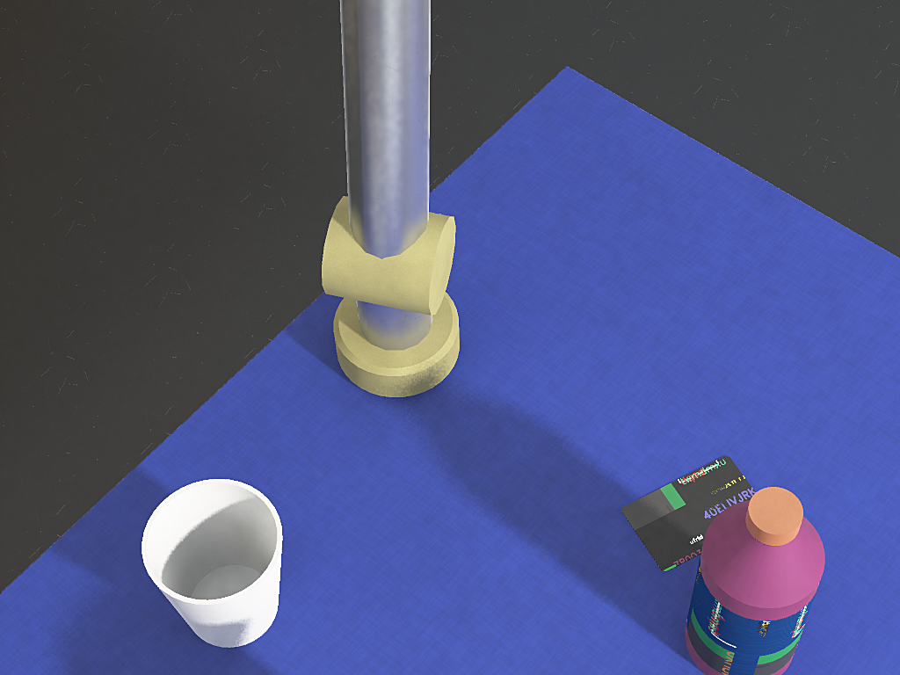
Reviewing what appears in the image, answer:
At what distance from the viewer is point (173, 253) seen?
2.291 m

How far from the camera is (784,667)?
1.027 meters

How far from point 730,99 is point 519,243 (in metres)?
1.275

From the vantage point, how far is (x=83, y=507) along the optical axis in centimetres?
206.8

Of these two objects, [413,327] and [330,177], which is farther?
[330,177]

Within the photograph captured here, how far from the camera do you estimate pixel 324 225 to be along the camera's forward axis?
7.584ft

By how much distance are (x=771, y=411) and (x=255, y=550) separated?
36.7 cm

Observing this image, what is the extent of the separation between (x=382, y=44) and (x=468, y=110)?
150.1cm

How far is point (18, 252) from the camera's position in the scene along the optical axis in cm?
229.9

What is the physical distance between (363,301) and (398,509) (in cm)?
14.1

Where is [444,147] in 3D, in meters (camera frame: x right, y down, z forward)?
(-0.008, -0.275, 2.387)

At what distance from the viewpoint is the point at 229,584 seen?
1.076 meters

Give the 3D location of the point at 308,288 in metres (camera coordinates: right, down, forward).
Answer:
(-0.192, -0.066, 2.250)

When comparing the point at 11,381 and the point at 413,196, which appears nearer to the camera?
the point at 413,196

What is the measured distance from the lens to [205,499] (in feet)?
3.380

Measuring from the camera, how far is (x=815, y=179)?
7.660ft

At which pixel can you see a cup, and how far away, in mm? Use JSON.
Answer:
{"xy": [217, 559], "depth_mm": 1077}

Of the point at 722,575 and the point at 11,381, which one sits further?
the point at 11,381
